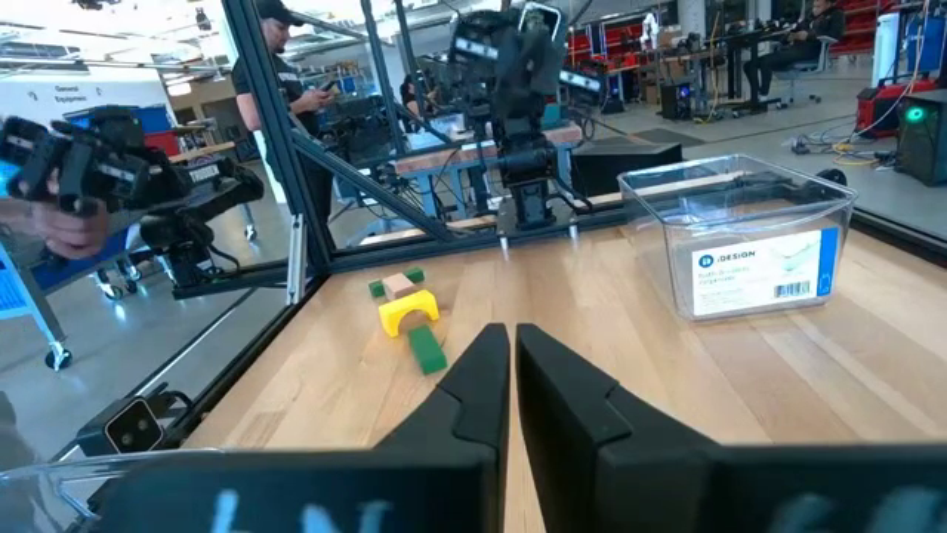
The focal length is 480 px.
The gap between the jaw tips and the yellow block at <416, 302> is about 0.44 m.
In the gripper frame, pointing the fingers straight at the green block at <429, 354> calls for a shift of 0.05 m to the left and 0.19 m down.
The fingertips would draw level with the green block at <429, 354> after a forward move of 0.30 m.
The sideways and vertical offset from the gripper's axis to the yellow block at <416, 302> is 0.07 m to the left and 0.18 m down.
